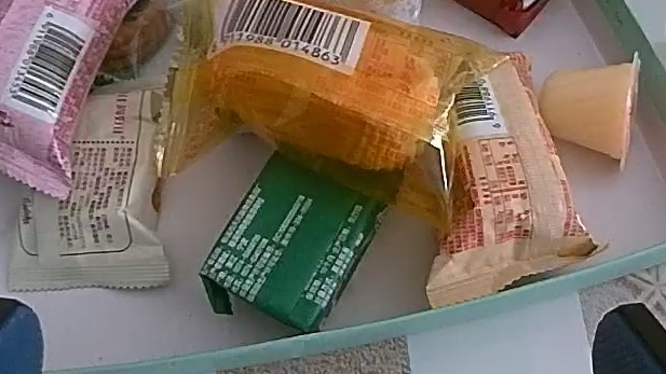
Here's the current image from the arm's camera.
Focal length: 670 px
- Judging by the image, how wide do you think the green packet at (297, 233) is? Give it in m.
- 0.043 meters
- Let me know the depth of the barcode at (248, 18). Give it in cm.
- 20.2 centimeters
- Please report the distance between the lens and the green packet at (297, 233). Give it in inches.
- 8.4 inches
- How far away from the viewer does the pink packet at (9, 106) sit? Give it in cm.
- 21.1 centimeters
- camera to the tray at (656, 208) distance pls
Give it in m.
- 0.235 meters
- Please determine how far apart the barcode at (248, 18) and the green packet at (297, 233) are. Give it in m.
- 0.070 meters
